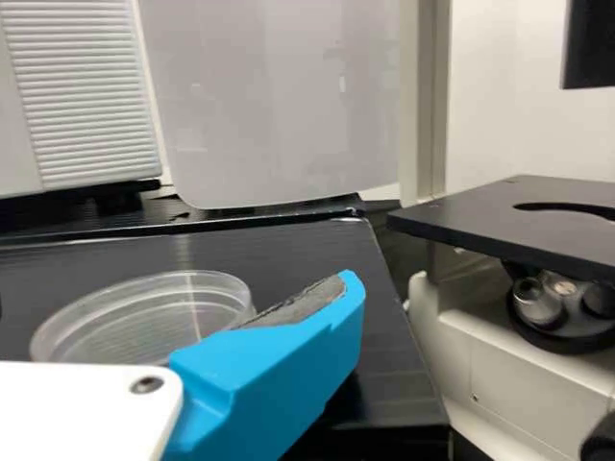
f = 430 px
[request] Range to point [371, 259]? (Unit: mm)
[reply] Depth: 277 millimeters.
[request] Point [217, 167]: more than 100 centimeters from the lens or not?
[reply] no
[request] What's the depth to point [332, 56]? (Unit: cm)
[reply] I'd say 42.2 centimeters.
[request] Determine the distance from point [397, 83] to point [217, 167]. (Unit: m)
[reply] Around 0.201 meters.
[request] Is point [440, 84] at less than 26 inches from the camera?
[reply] yes
